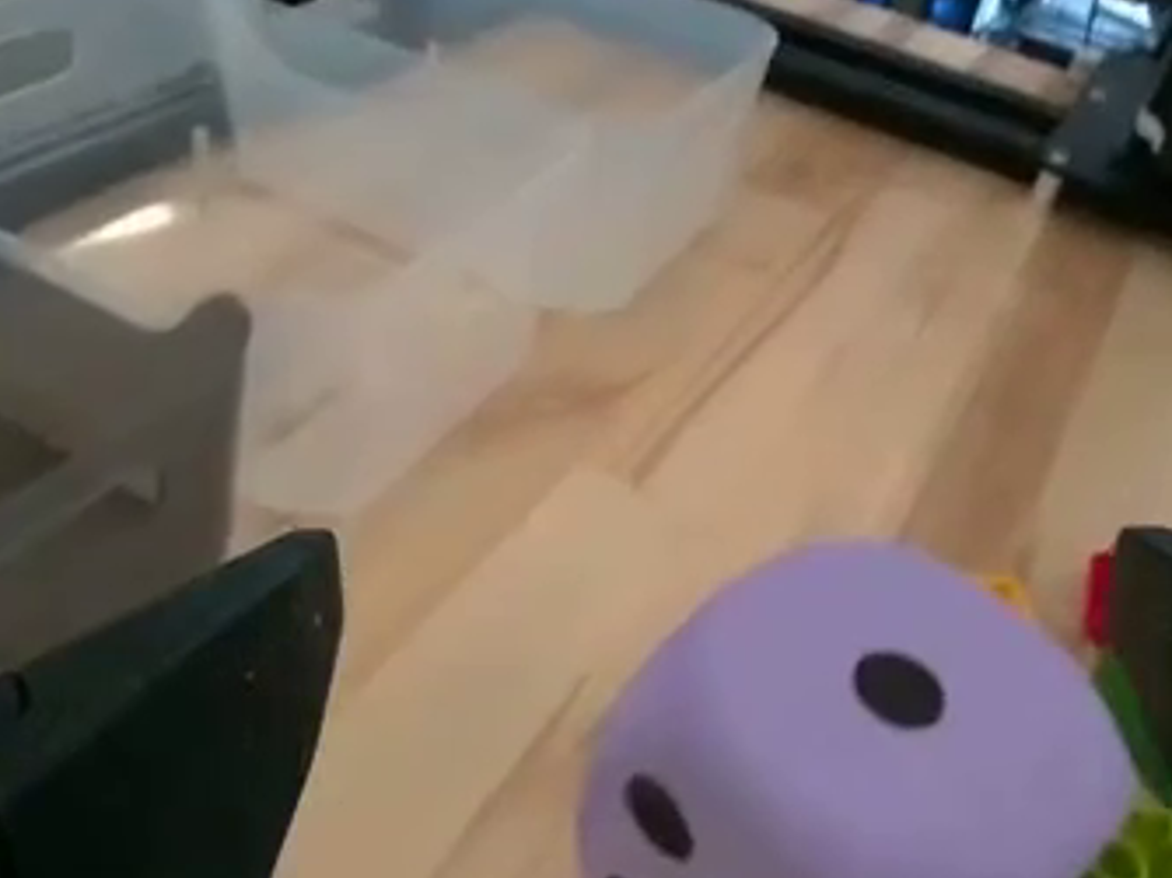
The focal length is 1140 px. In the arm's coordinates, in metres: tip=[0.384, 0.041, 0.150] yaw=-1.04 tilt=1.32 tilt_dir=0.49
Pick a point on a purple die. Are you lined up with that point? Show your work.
Purple die: pixel (855, 806)
Going straight down, the gripper lands: below the picture
Error right in the picture: about 0.037 m
Error up in the picture: about 0.032 m
Picture right, in the arm's axes = (cos(yaw), sin(yaw)) = (cos(-1.04), sin(-1.04)) = (0.506, -0.862)
Picture up, in the arm's axes = (-sin(yaw), cos(yaw)) = (0.862, 0.506)
Move = error right * picture right + error up * picture up = 0.037 * (0.506, -0.862) + 0.032 * (0.862, 0.506) = (0.046, -0.016) m
Target = tip + move = (0.384, 0.041) + (0.046, -0.016) = (0.430, 0.025) m
Distance to move = sqrt(0.046^2 + (-0.016)^2) = 0.049 m
Lined up (within 0.02 m)? 0.049 >= 0.02, so no
